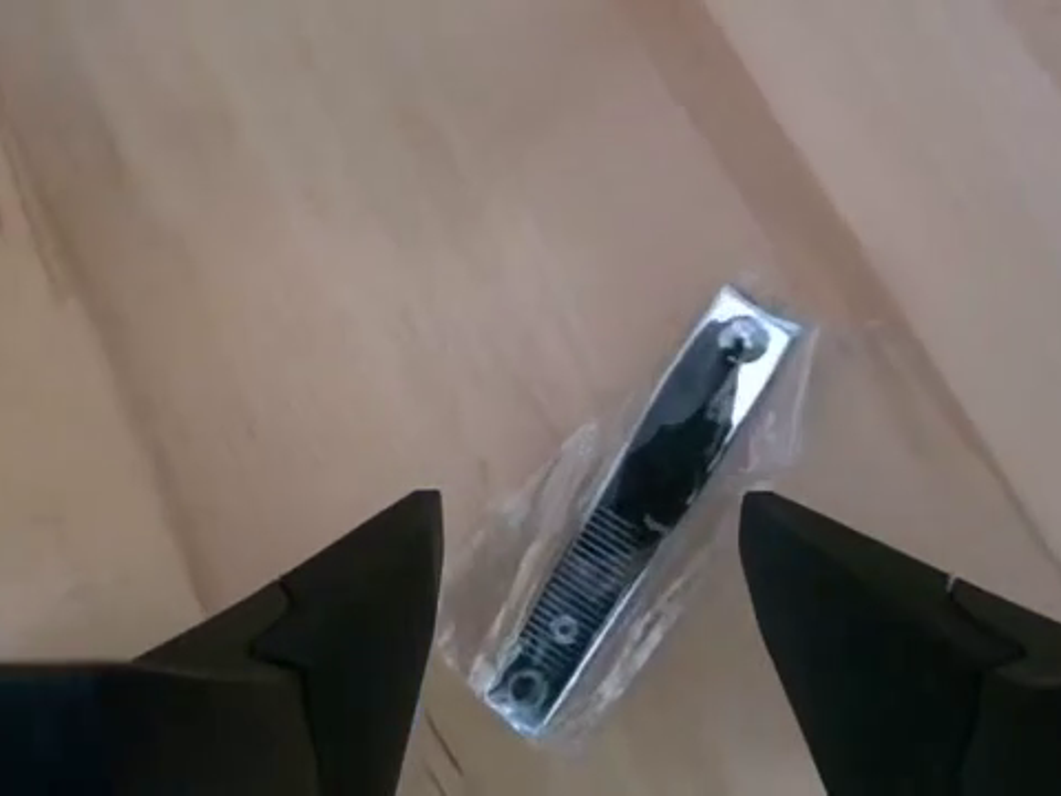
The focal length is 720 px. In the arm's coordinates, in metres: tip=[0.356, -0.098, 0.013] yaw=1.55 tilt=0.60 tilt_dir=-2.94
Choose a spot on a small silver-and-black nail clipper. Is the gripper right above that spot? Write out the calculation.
Small silver-and-black nail clipper: pixel (648, 520)
Where the gripper would land: (602, 533)
Offset right in the picture ≈ 0.008 m
Offset up in the picture ≈ 0.001 m
Picture right, in the arm's axes = (cos(yaw), sin(yaw)) = (cos(1.55), sin(1.55)) = (0.021, 1.000)
Picture up, in the arm's axes = (-sin(yaw), cos(yaw)) = (-1.000, 0.021)
Move = offset right * picture right + offset up * picture up = 0.008 * (0.021, 1.000) + 0.001 * (-1.000, 0.021) = (-0.001, 0.008) m
Target = tip + move = (0.356, -0.098) + (-0.001, 0.008) = (0.355, -0.090) m
Distance to move = sqrt((-0.001)^2 + 0.008^2) = 0.008 m
Lined up (within 0.02 m)? 0.008 < 0.02, so yes
